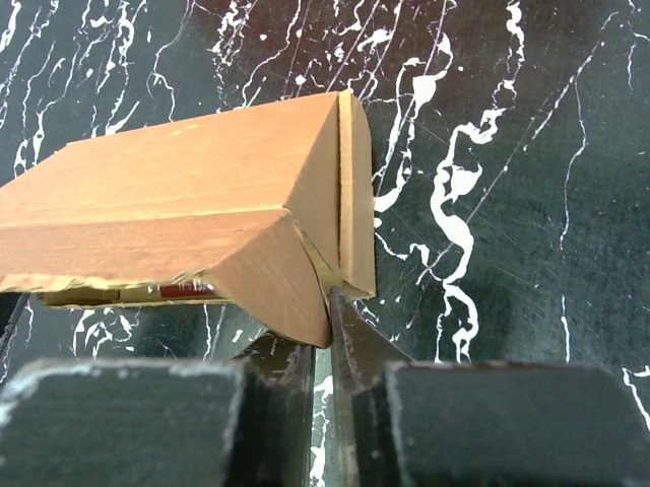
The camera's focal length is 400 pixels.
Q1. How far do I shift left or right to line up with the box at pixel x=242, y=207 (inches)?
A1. Left 0.9 in.

